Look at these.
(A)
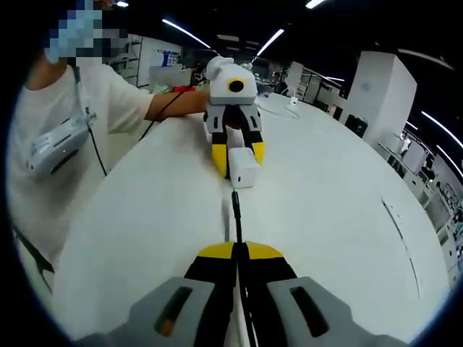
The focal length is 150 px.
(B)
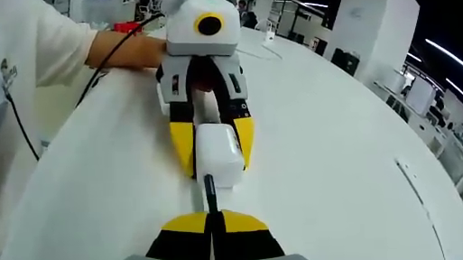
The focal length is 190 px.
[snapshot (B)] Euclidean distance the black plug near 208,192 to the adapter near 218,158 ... 3 centimetres
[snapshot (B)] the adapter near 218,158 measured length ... 5 centimetres
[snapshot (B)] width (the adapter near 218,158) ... 4 centimetres
